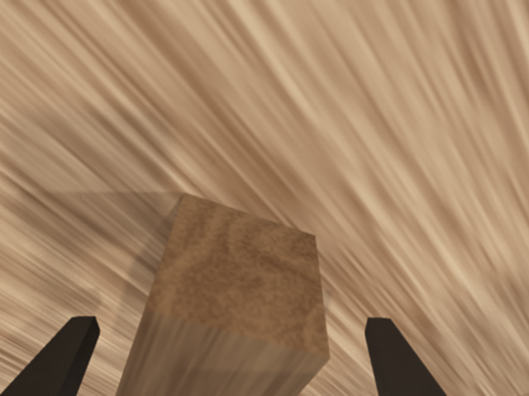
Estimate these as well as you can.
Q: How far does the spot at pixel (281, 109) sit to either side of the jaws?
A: 15 mm right
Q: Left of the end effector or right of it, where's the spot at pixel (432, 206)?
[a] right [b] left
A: [a]
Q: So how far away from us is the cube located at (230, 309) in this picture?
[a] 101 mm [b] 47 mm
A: [a]
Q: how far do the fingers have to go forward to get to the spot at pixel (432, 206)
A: 26 mm
